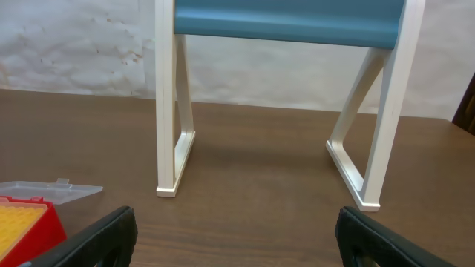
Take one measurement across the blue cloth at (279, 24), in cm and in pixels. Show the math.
Actual span ≈ 25.3 cm
Edge pixels: (175, 24), (398, 24)
Span in the image = 398 − 175 = 223 px
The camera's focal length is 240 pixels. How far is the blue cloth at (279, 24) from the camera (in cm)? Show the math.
Distance from the camera = focal length × actual span / span in the image = 240 × 25.3 / 223 = 27.2 cm
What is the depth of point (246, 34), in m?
0.28
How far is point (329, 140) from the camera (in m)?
0.46
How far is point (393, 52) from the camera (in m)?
0.28
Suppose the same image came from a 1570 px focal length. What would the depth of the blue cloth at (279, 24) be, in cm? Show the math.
Distance from the camera = focal length × actual span / span in the image = 1570 × 25.3 / 223 = 178.1 cm
